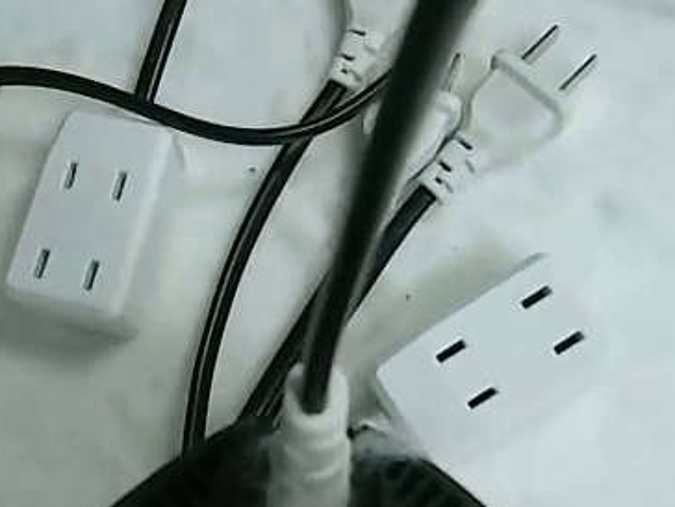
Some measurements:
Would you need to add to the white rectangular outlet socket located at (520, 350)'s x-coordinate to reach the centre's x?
no

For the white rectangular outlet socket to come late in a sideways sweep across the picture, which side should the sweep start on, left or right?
left

